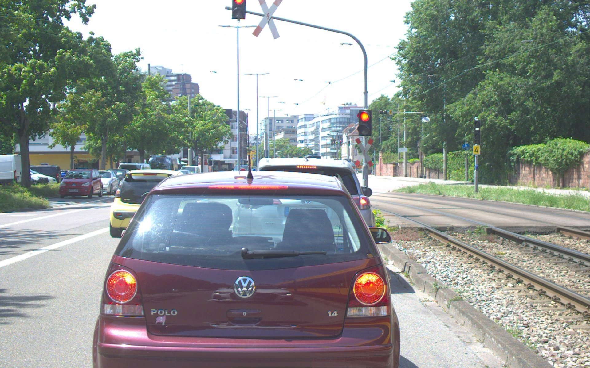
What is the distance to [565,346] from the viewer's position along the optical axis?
29.8 feet

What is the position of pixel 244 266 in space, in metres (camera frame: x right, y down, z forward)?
(-0.24, 0.42, 5.14)

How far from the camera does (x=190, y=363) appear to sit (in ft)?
16.7

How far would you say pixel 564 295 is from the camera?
12194 mm

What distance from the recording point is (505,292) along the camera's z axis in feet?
43.1

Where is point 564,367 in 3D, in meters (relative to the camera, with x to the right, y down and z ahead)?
(2.05, 1.40, 7.92)

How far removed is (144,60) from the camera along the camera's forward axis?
71.8 metres

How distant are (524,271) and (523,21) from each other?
64.1 metres

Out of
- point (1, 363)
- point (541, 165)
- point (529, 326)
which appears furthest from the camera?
point (541, 165)

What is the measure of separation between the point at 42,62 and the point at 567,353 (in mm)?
41047

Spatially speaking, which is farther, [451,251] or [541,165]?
[541,165]

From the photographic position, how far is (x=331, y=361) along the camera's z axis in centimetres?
511

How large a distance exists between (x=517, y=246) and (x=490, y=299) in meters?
9.04

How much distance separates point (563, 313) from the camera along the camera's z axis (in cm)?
1118

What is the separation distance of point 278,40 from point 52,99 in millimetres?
22703

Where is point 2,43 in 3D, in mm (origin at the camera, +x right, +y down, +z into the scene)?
(-11268, -5294, 40830)

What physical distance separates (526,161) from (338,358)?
2494 inches

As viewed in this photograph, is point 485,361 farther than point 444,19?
No

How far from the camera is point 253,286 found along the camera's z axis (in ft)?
16.8

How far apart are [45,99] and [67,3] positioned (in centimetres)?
771

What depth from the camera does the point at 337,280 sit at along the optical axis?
205 inches

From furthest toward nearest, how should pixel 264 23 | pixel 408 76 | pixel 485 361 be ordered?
pixel 408 76
pixel 264 23
pixel 485 361

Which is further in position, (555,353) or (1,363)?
(555,353)
